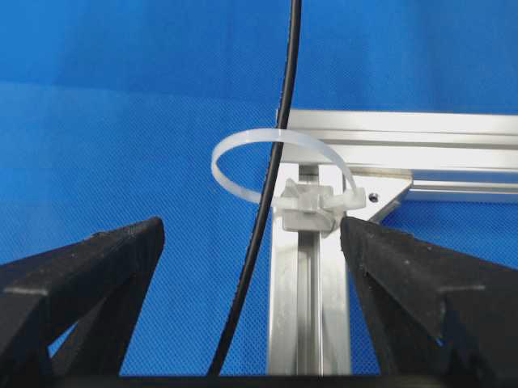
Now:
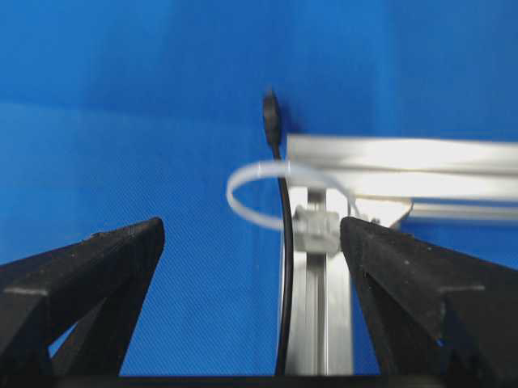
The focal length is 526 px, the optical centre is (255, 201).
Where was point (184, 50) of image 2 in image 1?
[168, 22]
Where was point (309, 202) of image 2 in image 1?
[301, 176]
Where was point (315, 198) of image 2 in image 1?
[307, 171]
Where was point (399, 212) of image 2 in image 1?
[399, 187]
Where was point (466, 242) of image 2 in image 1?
[470, 220]
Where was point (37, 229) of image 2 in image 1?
[10, 211]
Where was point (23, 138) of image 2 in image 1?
out of view
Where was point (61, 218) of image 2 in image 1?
[36, 200]
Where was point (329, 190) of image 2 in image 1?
[322, 164]
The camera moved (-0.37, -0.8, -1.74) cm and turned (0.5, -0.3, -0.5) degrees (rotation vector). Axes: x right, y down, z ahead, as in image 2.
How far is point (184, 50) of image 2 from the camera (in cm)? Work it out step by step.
Same point in image 1: (168, 22)
Lens distortion: small
Corrected for the turn = (168, 22) rotated by (-0.5, 0.3, 0.5) degrees = (173, 27)
Disparity in y = 27 − 50 = -23 px
Pixels from centre = 27 − 201 = -174 px
Depth = (focal length × move down − pixels from centre × move ahead) ÷ disparity = (526 × (-0.8) − (-174) × (-1.74)) ÷ (-23) = (-420.8 − 302.76) ÷ (-23) = -723.56 ÷ (-23) = 31.5 cm
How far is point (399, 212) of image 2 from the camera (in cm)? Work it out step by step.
Same point in image 1: (399, 187)
Lens distortion: small
Corrected for the turn = (399, 187) rotated by (-0.5, 0.3, 0.5) degrees = (402, 193)
Disparity in y = 193 − 212 = -19 px
Pixels from centre = 193 − 201 = -8 px
Depth = (focal length × move down − pixels from centre × move ahead) ÷ disparity = (526 × (-0.8) − (-8) × (-1.74)) ÷ (-19) = (-420.8 − 13.92) ÷ (-19) = -434.72 ÷ (-19) = 22.9 cm
